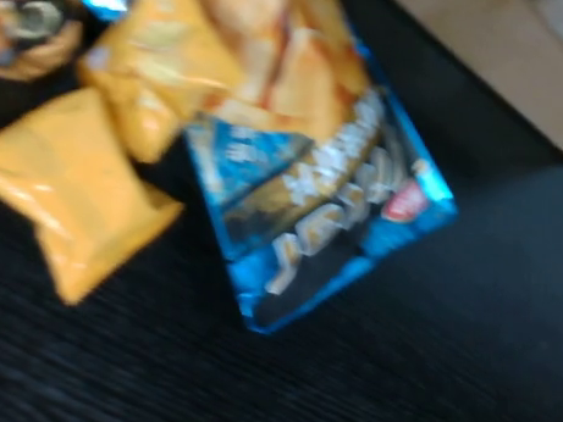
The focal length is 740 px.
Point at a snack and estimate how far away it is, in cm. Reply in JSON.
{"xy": [56, 166], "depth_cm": 35.5}
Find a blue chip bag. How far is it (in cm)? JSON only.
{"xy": [320, 177], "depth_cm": 38.6}
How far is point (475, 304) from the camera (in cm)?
46.9
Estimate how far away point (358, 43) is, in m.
0.429
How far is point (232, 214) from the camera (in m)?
0.377
